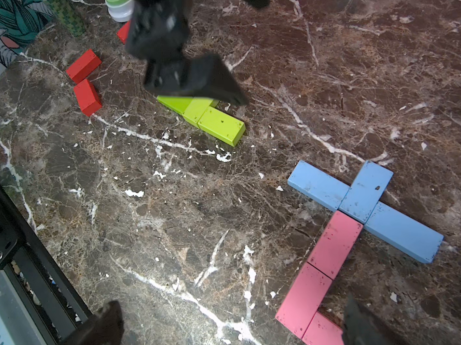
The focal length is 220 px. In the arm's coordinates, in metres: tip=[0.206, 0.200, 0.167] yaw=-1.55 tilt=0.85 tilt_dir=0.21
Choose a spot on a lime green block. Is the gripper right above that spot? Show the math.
Lime green block: pixel (217, 123)
Spot straight below the gripper: (262, 291)
Offset right in the picture: about -0.050 m
Offset up in the picture: about 0.194 m
Picture right, in the arm's axes = (cos(yaw), sin(yaw)) = (cos(-1.55), sin(-1.55)) = (0.021, -1.000)
Picture up, in the arm's axes = (-sin(yaw), cos(yaw)) = (1.000, 0.021)
Move = offset right * picture right + offset up * picture up = -0.050 * (0.021, -1.000) + 0.194 * (1.000, 0.021) = (0.193, 0.054) m
New position = tip + move = (0.206, 0.200) + (0.193, 0.054) = (0.399, 0.254) m
Distance to move = sqrt(0.193^2 + 0.054^2) = 0.200 m
Lined up (within 0.02 m)? 0.200 >= 0.02, so no
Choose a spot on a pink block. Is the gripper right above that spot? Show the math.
Pink block: pixel (328, 256)
Spot straight below the gripper: (262, 291)
Offset right in the picture: about 0.069 m
Offset up in the picture: about 0.033 m
Picture right, in the arm's axes = (cos(yaw), sin(yaw)) = (cos(-1.55), sin(-1.55)) = (0.021, -1.000)
Picture up, in the arm's axes = (-sin(yaw), cos(yaw)) = (1.000, 0.021)
Move = offset right * picture right + offset up * picture up = 0.069 * (0.021, -1.000) + 0.033 * (1.000, 0.021) = (0.034, -0.068) m
New position = tip + move = (0.206, 0.200) + (0.034, -0.068) = (0.240, 0.132) m
Distance to move = sqrt(0.034^2 + (-0.068)^2) = 0.076 m
Lined up (within 0.02 m)? 0.076 >= 0.02, so no
